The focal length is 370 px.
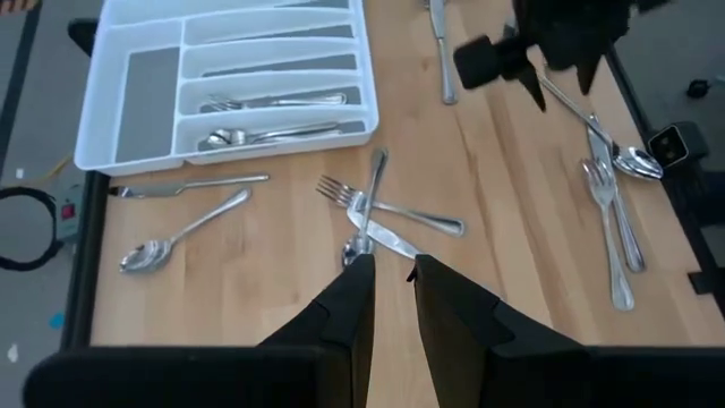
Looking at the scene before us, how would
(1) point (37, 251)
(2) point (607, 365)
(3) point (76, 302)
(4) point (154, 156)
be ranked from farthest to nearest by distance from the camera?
(1) point (37, 251)
(4) point (154, 156)
(3) point (76, 302)
(2) point (607, 365)

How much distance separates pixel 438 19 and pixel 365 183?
0.29 metres

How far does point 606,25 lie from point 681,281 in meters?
0.32

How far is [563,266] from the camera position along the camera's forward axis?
42.8 centimetres

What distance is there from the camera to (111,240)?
0.47 meters

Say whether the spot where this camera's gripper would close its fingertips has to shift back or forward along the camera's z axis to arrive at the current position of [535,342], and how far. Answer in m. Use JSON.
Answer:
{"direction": "back", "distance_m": 0.053}

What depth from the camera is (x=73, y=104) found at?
1.59 meters

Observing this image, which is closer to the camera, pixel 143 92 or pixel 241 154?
pixel 241 154

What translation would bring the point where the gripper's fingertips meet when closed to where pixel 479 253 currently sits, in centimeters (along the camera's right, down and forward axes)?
(12.7, 3.5, 33.0)

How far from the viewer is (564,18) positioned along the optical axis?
0.939 feet

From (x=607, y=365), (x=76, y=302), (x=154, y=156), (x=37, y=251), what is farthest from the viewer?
(x=37, y=251)

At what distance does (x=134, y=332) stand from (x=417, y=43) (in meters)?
0.54

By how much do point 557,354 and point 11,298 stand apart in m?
1.85

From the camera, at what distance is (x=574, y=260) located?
43.1 cm

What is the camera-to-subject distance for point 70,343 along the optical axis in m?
0.42

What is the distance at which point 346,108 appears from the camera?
49.5 centimetres

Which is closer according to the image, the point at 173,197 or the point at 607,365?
the point at 607,365

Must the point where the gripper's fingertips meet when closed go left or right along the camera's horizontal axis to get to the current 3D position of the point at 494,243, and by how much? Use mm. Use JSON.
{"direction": "right", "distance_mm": 146}

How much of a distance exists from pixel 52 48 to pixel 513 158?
218.4cm

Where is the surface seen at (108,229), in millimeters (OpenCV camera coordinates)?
(-337, 28, 476)

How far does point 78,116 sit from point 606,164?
6.355 ft

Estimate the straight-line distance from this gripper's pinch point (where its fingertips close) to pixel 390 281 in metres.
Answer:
0.33

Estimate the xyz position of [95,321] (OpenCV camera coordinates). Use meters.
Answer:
(-0.325, 0.136, 0.436)

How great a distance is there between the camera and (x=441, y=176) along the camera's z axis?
0.48 meters

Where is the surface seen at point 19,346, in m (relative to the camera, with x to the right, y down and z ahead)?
(-1.195, 0.478, 1.256)

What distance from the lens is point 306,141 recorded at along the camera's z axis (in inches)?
18.22

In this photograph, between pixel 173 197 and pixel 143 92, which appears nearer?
pixel 173 197
